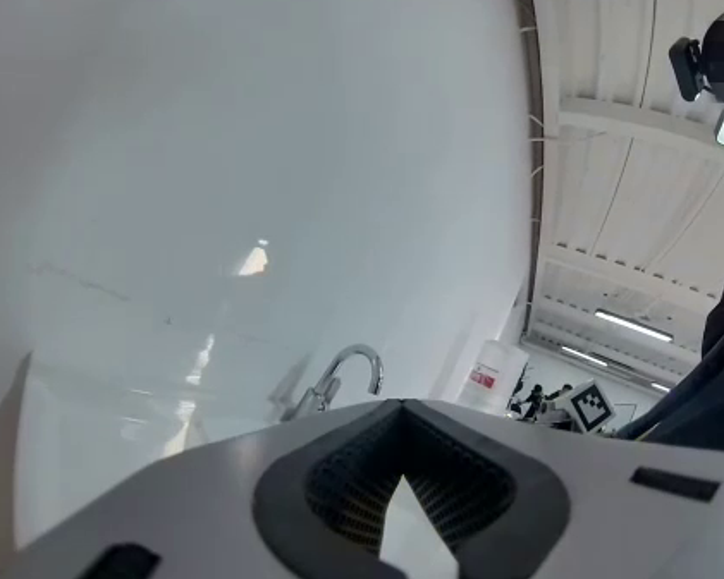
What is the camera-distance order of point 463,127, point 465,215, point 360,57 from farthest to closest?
1. point 465,215
2. point 463,127
3. point 360,57

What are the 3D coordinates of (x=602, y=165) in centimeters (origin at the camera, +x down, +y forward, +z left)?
(-97.4, 140.5, -186.7)

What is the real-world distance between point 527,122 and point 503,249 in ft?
3.049

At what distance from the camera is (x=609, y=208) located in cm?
169.8

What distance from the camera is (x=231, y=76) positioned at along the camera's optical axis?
0.302m

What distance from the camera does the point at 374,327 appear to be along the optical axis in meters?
0.795

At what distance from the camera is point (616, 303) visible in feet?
9.455

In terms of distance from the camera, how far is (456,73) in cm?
65.4

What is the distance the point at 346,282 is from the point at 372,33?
0.576 metres

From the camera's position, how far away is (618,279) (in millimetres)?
2159

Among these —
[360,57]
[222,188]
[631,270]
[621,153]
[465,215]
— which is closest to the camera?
[222,188]

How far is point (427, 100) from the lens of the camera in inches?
24.08

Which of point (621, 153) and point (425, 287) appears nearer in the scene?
point (425, 287)

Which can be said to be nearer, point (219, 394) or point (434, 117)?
point (219, 394)

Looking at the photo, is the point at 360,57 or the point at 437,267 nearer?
the point at 360,57

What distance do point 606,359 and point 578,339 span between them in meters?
0.963

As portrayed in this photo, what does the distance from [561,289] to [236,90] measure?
190.11 inches

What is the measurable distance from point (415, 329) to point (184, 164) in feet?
2.973

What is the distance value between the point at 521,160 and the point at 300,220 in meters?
1.744

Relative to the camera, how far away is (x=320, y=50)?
0.370 meters

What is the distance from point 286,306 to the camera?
53.5 cm

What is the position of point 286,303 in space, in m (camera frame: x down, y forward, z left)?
(0.029, 0.532, 0.155)

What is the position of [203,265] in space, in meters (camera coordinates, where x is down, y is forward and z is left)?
(-0.035, 0.388, 0.250)
